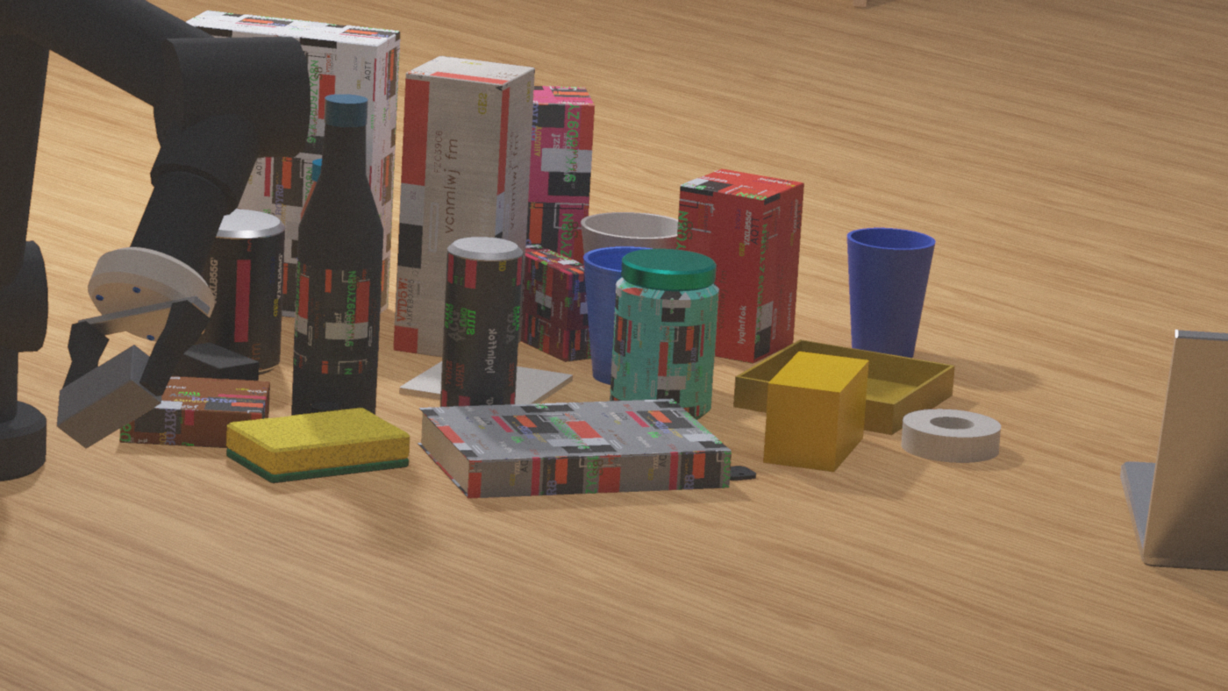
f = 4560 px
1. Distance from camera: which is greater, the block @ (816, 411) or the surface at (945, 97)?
surface at (945, 97)
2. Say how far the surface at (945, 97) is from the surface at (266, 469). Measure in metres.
1.48
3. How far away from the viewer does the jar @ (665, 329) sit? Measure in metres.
3.24
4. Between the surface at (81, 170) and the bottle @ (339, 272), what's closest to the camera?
bottle @ (339, 272)
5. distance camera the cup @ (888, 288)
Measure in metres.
3.44
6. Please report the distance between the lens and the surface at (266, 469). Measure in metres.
3.08
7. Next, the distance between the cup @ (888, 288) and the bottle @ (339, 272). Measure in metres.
0.48
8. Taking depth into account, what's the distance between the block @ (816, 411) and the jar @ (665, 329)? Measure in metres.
0.14
